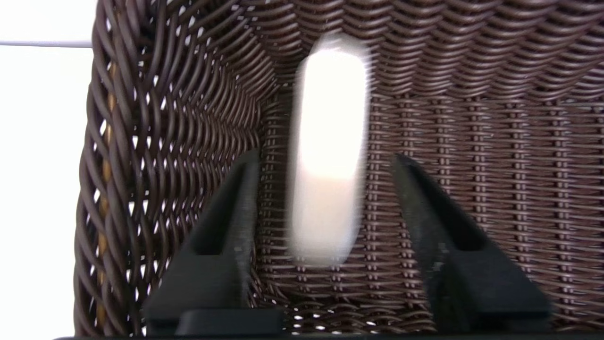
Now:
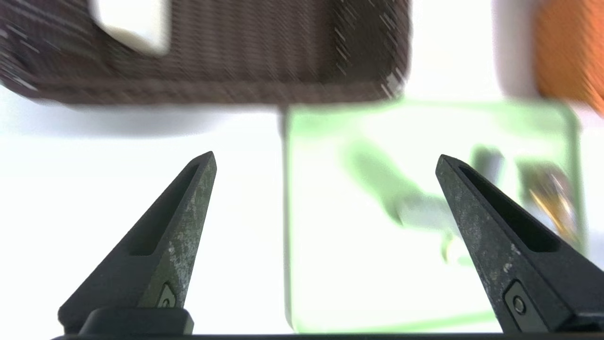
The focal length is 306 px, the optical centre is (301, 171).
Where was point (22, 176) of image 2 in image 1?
out of view
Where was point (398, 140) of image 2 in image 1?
out of view
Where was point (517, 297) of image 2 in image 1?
on the gripper
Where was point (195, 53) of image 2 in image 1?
[396, 267]
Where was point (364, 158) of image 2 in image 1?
out of view
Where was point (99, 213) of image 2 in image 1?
out of view
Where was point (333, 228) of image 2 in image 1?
out of view
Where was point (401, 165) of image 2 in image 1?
out of view
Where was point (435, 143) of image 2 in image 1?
out of view
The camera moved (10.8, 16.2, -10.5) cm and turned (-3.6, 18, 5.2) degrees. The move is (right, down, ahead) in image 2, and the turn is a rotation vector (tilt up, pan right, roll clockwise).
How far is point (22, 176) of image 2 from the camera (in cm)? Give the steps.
Match in image 1: out of view, so can't triangulate
Depth by eye ≈ 27.6 cm
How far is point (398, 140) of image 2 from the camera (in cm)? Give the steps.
Match in image 1: out of view, so can't triangulate
Depth by eye ≈ 35.4 cm
